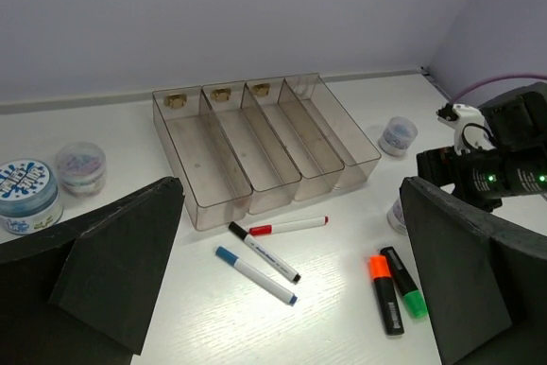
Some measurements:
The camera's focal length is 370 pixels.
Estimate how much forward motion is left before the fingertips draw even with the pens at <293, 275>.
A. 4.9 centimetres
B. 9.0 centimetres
B

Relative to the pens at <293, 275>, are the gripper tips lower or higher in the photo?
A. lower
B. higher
B

